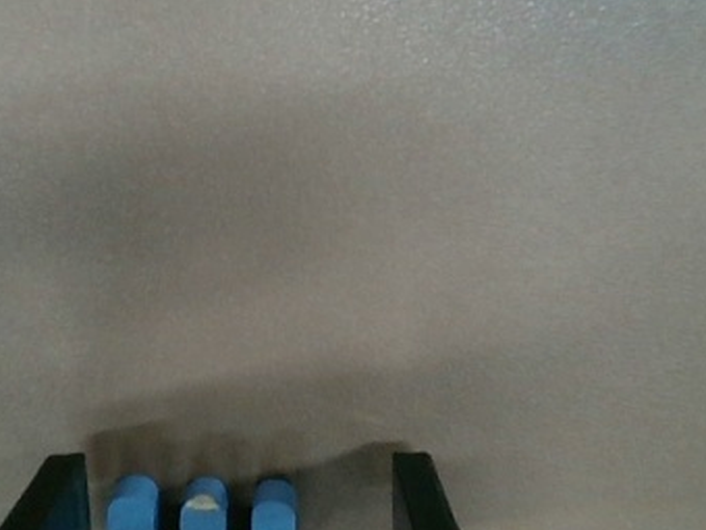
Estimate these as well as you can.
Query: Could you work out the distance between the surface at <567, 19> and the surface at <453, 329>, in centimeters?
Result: 6.1 cm
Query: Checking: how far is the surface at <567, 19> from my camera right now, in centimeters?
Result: 14.4 cm
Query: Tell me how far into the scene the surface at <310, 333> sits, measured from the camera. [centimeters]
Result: 15.5 cm
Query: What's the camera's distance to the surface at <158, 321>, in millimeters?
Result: 152 mm
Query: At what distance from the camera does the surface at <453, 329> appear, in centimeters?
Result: 15.7 cm
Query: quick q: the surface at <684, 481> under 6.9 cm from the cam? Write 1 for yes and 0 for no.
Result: 0
